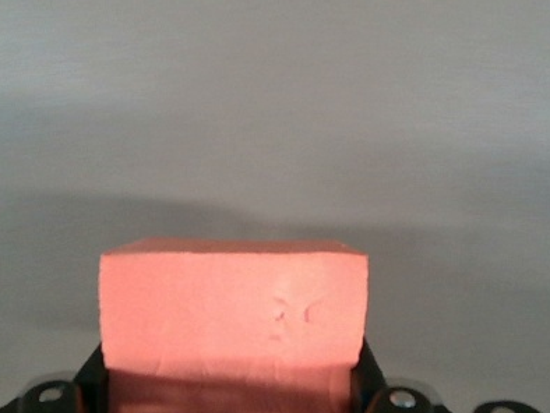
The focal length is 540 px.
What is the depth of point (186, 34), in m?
0.247
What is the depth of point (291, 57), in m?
0.246
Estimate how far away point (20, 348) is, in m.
0.260
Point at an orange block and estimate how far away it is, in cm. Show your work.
Location: (232, 336)
Opposite edges: (106, 364), (353, 364)
Size in the image = 353 - 106 = 247 px
Physical size ≈ 6.0 cm
Depth = focal length · physical size / size in the image = 540 · 6.0 / 247 = 13.1 cm
